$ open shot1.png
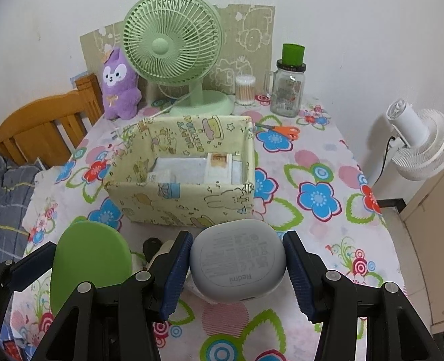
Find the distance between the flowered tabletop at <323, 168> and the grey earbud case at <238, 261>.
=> Close to 340 mm.
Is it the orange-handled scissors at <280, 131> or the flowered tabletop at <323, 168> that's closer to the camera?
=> I'd say the flowered tabletop.
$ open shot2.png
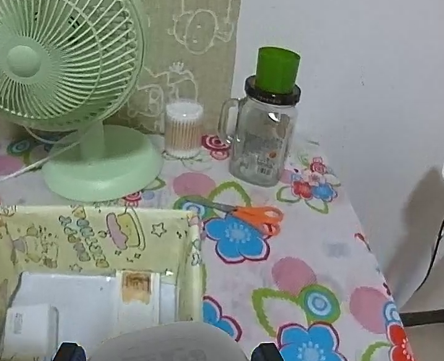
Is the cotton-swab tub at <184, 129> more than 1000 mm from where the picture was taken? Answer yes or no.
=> no
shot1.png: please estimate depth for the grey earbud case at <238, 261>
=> It's about 99 mm away.
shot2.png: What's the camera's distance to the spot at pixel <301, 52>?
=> Roughly 585 mm.
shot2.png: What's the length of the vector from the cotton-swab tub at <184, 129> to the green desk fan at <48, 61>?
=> The distance is about 254 mm.
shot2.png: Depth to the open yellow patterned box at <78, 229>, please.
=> Approximately 330 mm.
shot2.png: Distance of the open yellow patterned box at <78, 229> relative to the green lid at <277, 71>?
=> My estimate is 294 mm.
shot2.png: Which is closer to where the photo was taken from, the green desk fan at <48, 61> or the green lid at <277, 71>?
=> The green desk fan is nearer.
